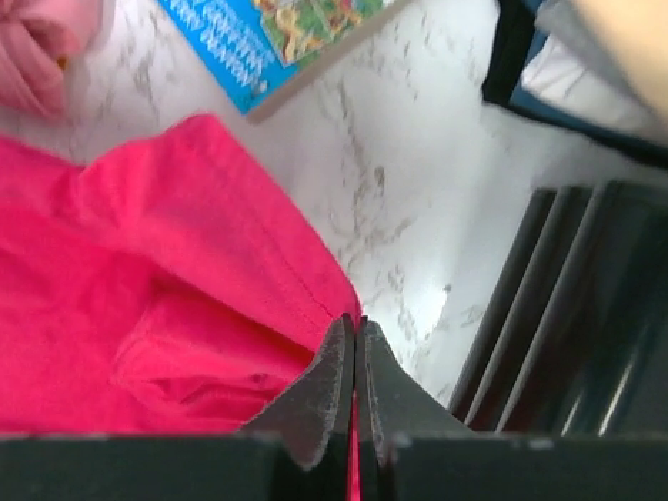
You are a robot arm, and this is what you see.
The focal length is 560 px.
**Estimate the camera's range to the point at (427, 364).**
approximately 413 mm

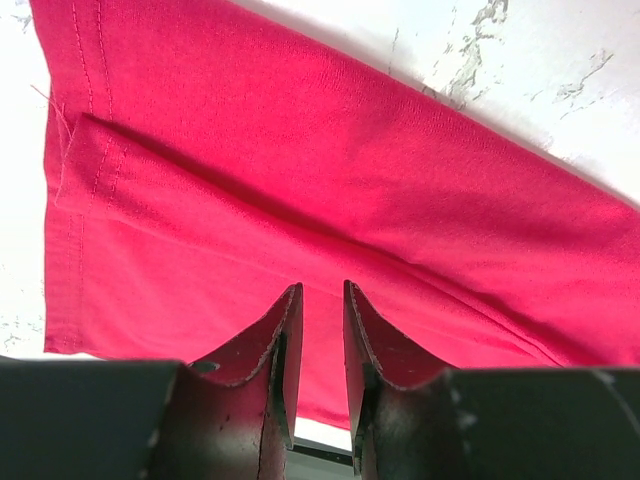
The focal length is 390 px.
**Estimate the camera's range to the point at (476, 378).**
approximately 33 mm

